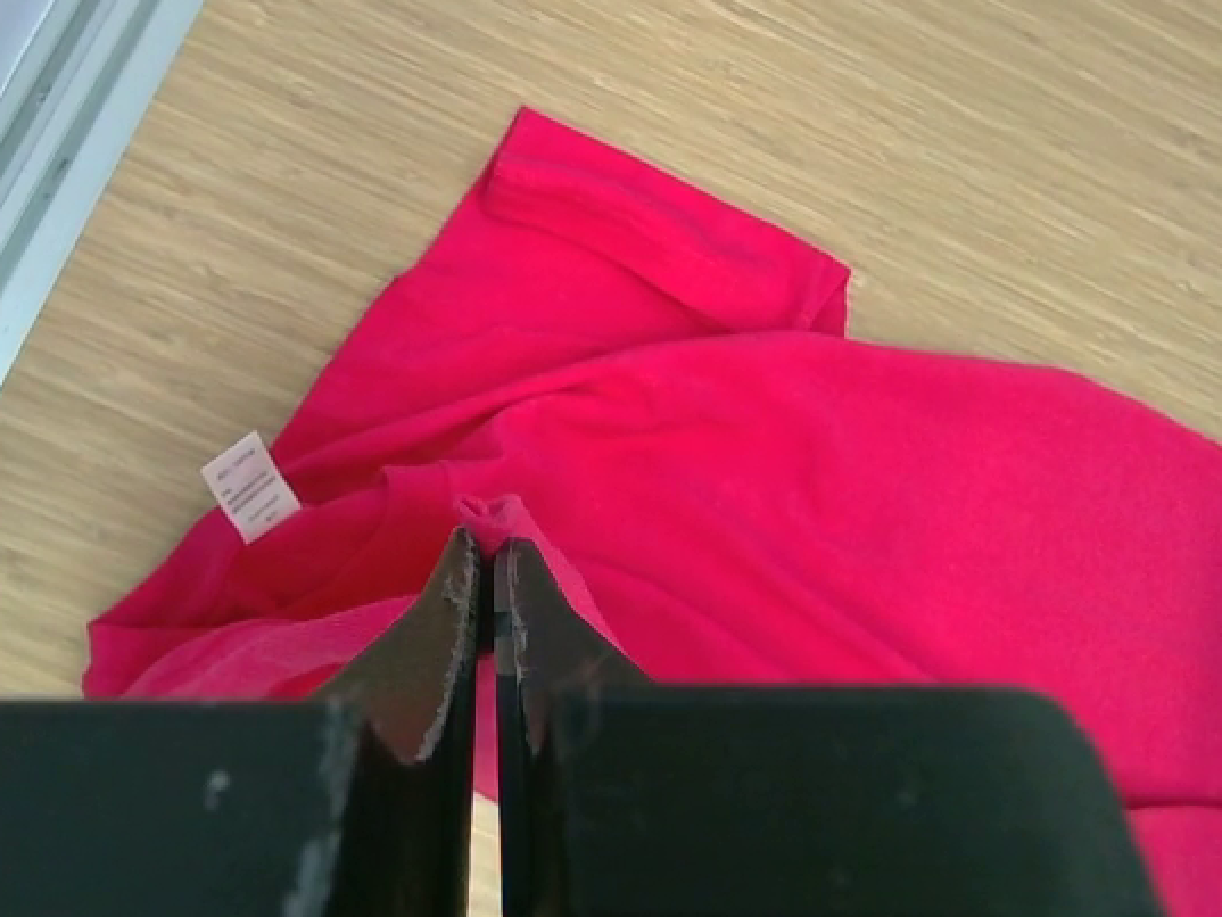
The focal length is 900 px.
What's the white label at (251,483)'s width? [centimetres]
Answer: Probably around 2.5 centimetres.
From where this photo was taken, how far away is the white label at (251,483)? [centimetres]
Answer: Looks like 35.1 centimetres.
